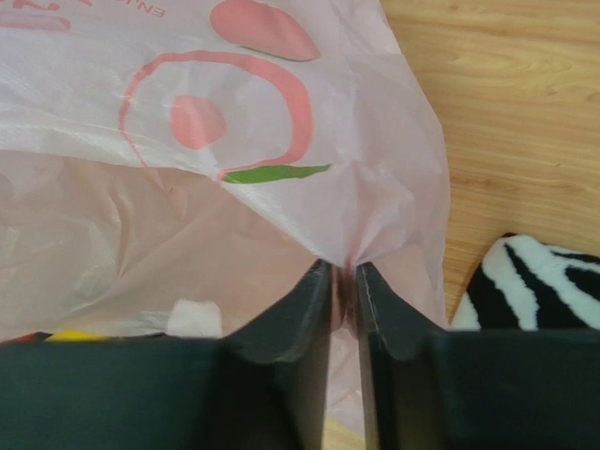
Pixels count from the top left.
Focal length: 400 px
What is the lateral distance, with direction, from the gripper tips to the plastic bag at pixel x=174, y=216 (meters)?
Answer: 0.141 left
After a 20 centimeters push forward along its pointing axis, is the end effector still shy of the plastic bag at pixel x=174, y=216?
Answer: Nope
